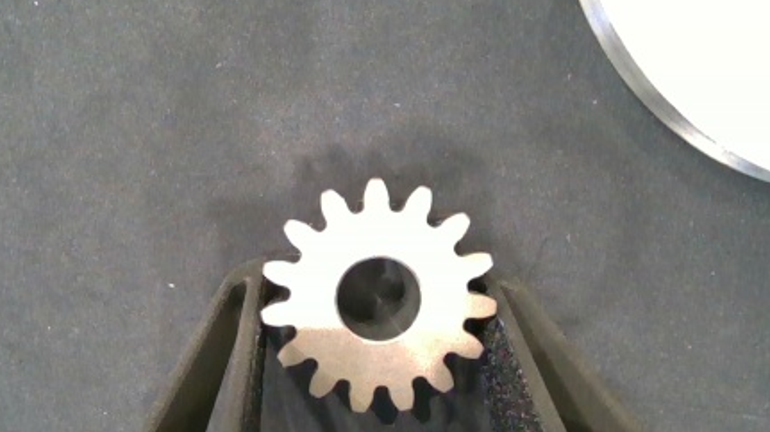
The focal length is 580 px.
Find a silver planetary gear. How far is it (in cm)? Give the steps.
Position in the image: (381, 236)
Opposite edges: (313, 358), (463, 216)
Size in pixels = √((463 − 313)² + (358 − 216)²) = 207 px
Physical size ≈ 3.9 cm
Depth = focal length × physical size / size in pixels = 580 × 3.9 / 207 = 10.9 cm
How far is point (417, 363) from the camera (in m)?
0.109
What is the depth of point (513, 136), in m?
0.124
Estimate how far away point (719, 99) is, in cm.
11.2
